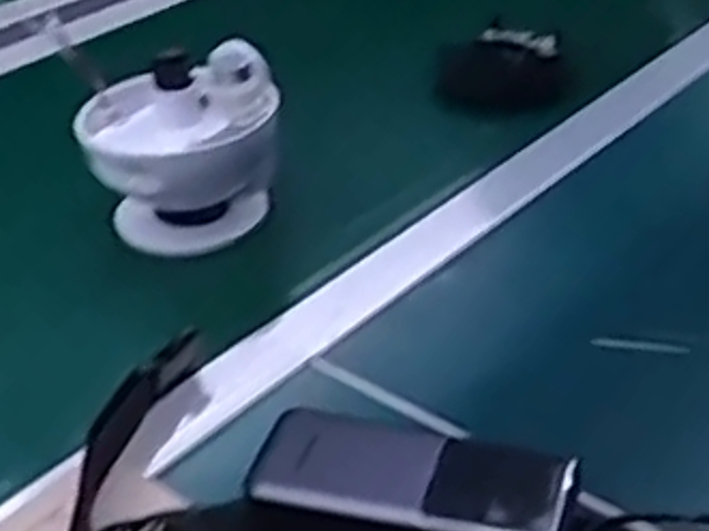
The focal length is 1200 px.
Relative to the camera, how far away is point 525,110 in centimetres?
88.8

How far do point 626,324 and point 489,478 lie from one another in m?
0.278

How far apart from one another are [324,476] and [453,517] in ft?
0.184

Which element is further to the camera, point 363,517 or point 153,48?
point 153,48

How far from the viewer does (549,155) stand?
2.970 ft

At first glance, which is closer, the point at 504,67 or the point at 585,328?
the point at 585,328

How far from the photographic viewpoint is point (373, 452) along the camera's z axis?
1.614ft

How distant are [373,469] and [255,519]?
0.050 meters

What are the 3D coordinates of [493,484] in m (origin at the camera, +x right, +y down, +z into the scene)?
(0.055, 0.086, 0.473)

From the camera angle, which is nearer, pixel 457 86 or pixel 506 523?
pixel 506 523

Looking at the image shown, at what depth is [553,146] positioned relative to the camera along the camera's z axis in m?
0.898

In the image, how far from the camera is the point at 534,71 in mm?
888

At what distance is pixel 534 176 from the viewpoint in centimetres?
91.4

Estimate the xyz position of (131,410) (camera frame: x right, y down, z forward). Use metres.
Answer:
(-0.109, 0.070, 0.596)

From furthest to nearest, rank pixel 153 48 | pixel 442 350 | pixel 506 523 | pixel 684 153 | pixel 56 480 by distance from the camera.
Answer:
1. pixel 153 48
2. pixel 684 153
3. pixel 442 350
4. pixel 56 480
5. pixel 506 523

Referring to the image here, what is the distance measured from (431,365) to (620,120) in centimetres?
32.1

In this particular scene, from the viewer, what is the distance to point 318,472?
1.596ft

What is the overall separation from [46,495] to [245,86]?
0.284 meters

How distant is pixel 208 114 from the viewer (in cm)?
71.6

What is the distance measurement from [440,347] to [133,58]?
3.321ft

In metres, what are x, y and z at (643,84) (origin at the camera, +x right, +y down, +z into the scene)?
(0.231, -0.144, 0.945)

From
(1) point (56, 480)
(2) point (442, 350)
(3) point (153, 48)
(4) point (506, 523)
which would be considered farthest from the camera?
(3) point (153, 48)

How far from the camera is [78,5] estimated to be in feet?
5.090
